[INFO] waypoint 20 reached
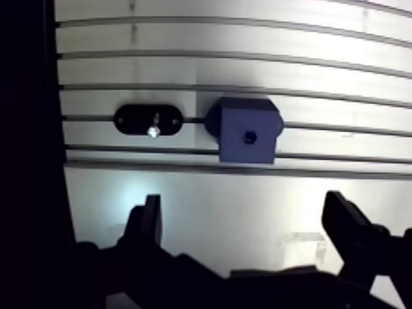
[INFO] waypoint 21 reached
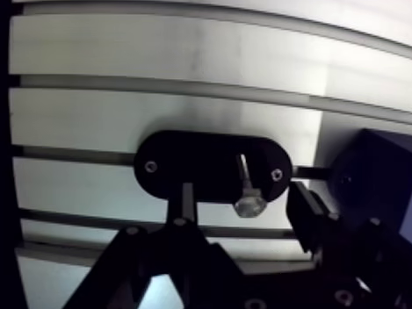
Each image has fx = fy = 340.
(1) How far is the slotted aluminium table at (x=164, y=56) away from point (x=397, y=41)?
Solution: 16.8cm.
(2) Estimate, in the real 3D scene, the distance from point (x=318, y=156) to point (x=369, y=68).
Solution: 7.3cm.
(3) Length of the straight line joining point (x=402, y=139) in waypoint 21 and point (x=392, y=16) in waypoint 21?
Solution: 9.0cm.
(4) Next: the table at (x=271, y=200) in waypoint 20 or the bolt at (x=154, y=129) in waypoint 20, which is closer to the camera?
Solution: The bolt.
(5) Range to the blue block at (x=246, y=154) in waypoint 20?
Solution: 44.8cm.
